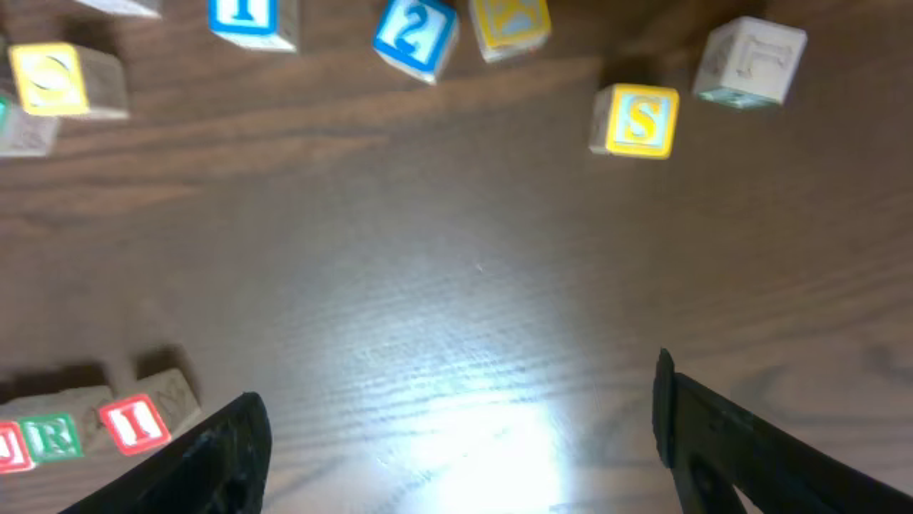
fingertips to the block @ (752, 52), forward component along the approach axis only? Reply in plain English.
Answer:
The remaining forward travel before the fingers are even with the block @ (752, 52) is 6.0 in.
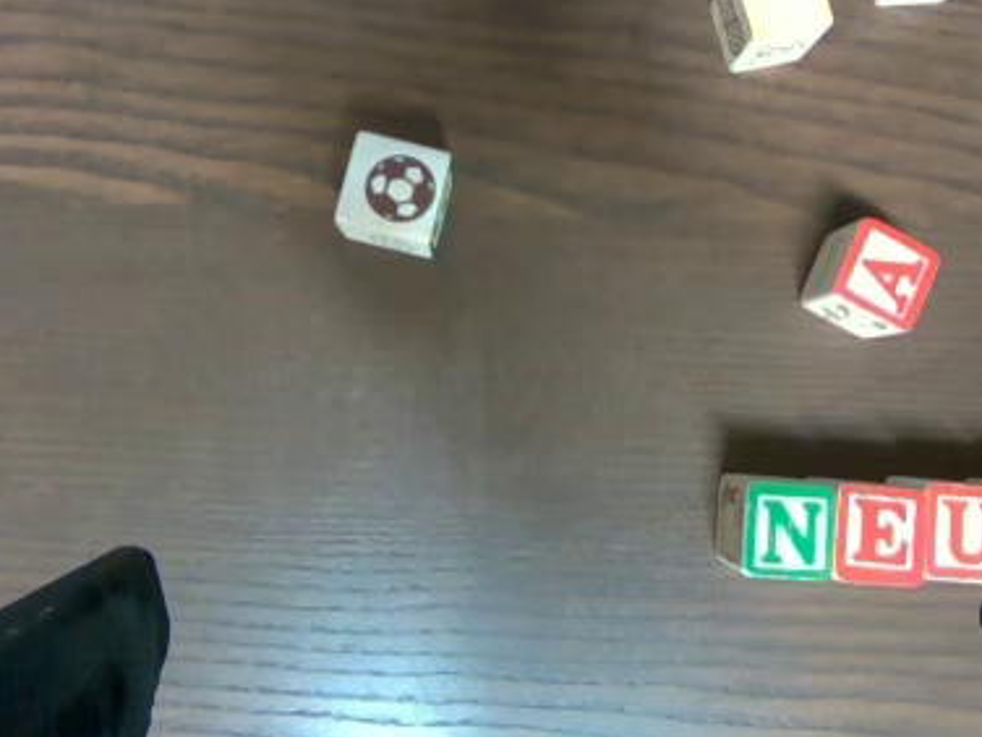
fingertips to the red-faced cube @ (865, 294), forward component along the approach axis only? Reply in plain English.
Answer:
The remaining forward travel before the fingers are even with the red-faced cube @ (865, 294) is 7.0 in.
